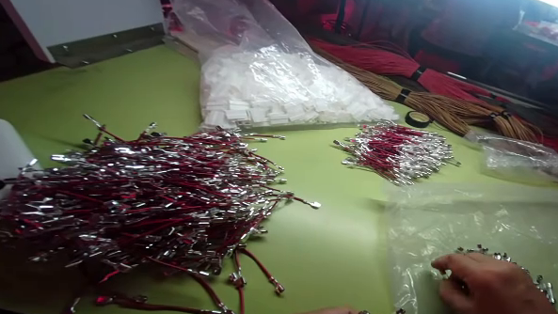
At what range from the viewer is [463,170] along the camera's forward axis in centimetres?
43.8

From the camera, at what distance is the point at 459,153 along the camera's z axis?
47.4 cm

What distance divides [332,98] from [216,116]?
0.170 metres

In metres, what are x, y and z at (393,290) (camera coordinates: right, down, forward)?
(0.112, 0.183, 0.269)

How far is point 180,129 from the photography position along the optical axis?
515 millimetres

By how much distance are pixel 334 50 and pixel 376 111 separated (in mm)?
316

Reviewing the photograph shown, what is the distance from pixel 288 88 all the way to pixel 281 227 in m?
0.267

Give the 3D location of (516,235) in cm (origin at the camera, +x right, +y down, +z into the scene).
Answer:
(31.6, 14.2, 31.3)

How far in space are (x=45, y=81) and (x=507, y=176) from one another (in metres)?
0.737

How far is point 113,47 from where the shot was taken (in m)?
0.637

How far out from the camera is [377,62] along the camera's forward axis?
0.676 metres

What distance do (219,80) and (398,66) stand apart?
41.3 cm

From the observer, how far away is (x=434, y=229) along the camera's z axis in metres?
0.334

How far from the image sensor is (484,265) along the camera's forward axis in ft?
0.675

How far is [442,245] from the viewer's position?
0.312 metres

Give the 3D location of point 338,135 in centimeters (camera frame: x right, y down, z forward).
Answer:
(9.8, -4.8, 48.8)

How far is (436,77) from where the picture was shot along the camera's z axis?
63.4 cm

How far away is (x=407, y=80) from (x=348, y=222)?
0.529 m
